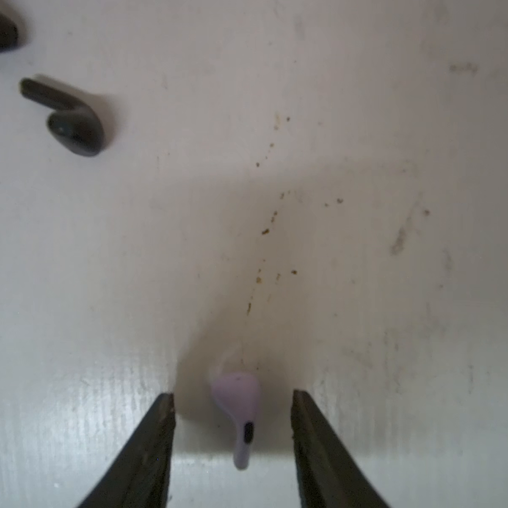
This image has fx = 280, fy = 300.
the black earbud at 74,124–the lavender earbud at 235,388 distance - 9 centimetres
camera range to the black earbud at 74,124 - 8 centimetres
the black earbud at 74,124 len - 3 centimetres
